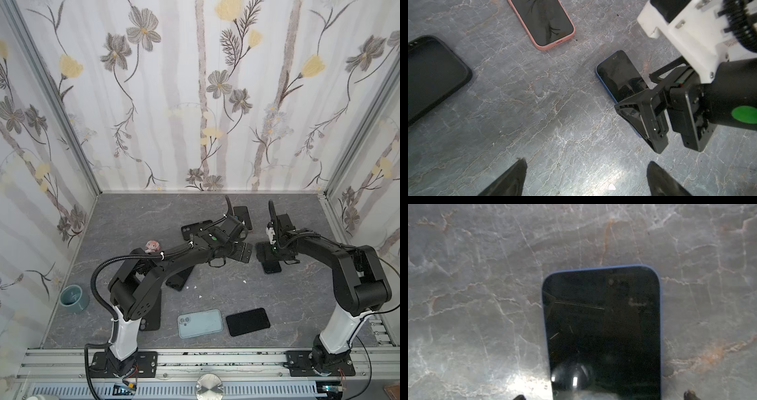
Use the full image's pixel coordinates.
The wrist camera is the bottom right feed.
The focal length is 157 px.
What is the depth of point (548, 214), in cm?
9.8
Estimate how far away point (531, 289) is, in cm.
10.5
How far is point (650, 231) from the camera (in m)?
0.095
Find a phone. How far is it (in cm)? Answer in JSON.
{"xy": [602, 331], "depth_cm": 9.6}
